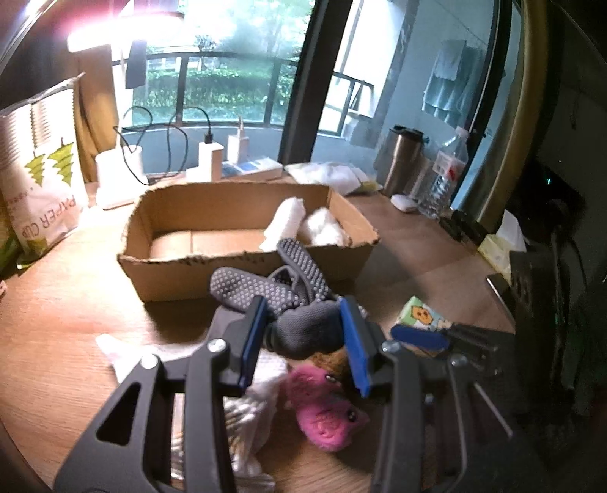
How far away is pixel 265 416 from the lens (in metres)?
0.129

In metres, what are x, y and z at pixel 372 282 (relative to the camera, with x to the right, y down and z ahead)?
(0.095, 0.050, 0.294)

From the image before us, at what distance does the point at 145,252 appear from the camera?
0.736ft

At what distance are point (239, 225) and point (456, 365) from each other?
296 mm

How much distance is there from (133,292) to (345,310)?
0.733ft

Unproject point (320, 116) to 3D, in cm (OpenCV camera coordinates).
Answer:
(4.9, -32.7, 52.8)

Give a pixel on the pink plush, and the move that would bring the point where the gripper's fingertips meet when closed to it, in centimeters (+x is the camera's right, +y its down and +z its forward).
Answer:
(323,413), offset (1.5, 7.8, -0.6)

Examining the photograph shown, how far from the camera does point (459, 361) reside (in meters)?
0.062

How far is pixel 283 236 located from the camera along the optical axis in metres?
0.259

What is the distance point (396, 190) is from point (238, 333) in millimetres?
527

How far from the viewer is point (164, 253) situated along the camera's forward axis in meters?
0.246

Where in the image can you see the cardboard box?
(243, 266)

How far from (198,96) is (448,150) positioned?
57.9cm

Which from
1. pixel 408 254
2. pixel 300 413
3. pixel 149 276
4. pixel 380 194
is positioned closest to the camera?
pixel 300 413

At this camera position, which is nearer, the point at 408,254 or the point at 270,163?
the point at 408,254

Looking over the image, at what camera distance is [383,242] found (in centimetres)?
37.2

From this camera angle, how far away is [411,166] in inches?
18.98

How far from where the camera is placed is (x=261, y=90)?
1.588 ft

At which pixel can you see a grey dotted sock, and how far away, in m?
(281, 300), 0.121 m

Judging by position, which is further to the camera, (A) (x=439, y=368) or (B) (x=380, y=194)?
(B) (x=380, y=194)
